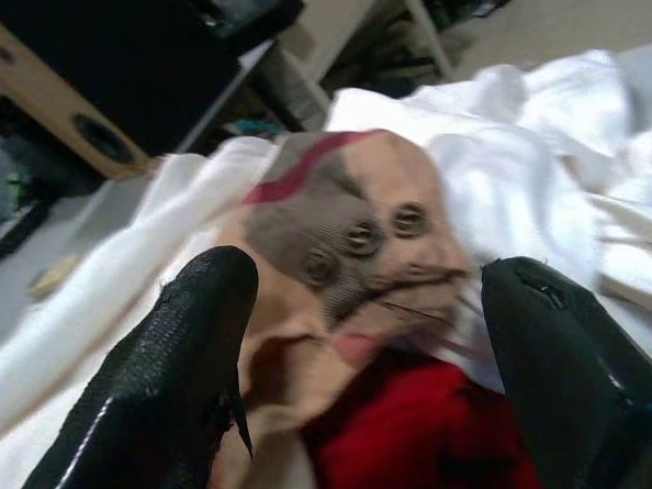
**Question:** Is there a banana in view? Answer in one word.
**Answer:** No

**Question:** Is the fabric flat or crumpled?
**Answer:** Crumpled

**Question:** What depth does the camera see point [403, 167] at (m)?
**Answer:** 0.140m.

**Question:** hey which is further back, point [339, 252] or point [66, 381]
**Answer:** Point [66, 381] is the farther one.

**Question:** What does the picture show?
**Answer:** Two dark gripper fingers are over a crumpled pile of white, tan and red fabric, with a tan piece showing three round button-like discs.

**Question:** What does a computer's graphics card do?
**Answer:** It processes and renders images for display on a screen.

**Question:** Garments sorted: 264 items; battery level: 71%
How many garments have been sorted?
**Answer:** 264 items

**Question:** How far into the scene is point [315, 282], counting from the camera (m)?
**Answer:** Estimated at 0.124m.

